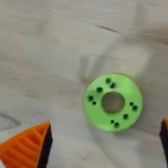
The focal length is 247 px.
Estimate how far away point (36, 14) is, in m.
0.382
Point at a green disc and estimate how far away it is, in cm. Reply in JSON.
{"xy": [113, 102], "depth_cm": 39.3}
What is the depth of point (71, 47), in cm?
38.5
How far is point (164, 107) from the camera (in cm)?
38.7
